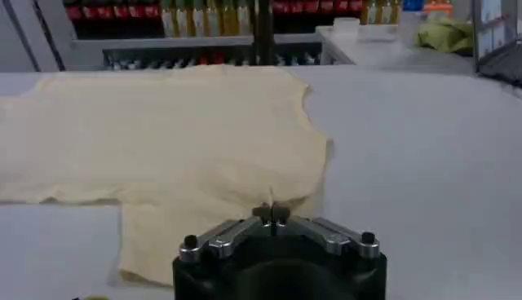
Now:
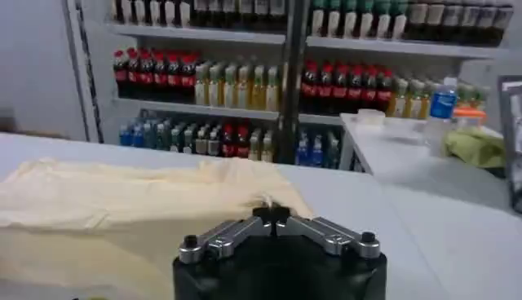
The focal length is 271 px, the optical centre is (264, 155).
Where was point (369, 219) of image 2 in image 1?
[361, 93]
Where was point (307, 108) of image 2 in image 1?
[281, 28]
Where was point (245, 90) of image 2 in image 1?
[216, 15]
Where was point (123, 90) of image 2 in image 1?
[82, 30]
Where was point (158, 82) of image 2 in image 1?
[120, 16]
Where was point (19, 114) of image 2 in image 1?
out of view
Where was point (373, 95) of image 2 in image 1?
[346, 6]
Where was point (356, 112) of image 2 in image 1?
[331, 23]
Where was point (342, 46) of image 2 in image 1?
out of view
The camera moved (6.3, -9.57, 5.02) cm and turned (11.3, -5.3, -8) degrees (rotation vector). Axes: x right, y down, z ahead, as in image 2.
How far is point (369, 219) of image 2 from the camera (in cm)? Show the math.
In image 1: (361, 93)
Lens distortion: small
Without the rotation = (361, 93) rotated by (-11.3, 5.3, 8) degrees = (392, 162)
Parallax in y = 162 - 219 = -57 px
Pixels from centre = 162 - 155 = 7 px
Depth = (focal length · move down - pixels from centre · move ahead) / parallax = (271 · (-9.57) - 7 · 5.02) / (-57) = (-2593.47 - 35.14) / (-57) = -2628.61 / (-57) = 46.1 cm
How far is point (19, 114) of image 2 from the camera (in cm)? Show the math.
In image 1: out of view, so can't triangulate
Estimated depth ≈ 217.9 cm
